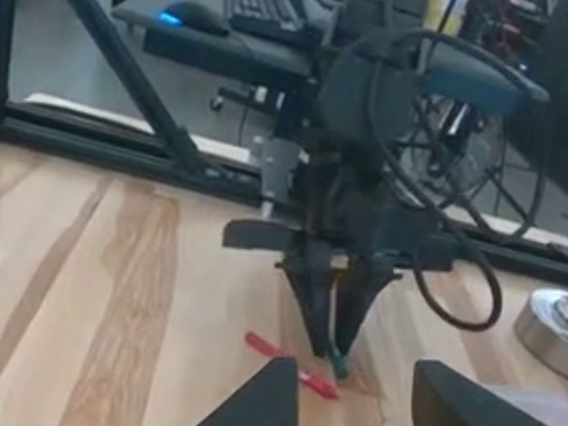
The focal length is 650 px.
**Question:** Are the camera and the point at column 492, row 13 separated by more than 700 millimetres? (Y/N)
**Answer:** Y.

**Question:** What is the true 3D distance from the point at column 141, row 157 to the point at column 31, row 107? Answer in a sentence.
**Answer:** Going straight from the point at column 141, row 157 to the point at column 31, row 107 covers 149 millimetres.

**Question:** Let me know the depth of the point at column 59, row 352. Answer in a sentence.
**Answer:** The camera is separated from the point at column 59, row 352 by 427 millimetres.

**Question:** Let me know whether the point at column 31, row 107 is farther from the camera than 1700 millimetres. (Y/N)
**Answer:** N.

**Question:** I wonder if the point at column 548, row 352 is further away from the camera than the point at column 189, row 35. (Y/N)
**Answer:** N.

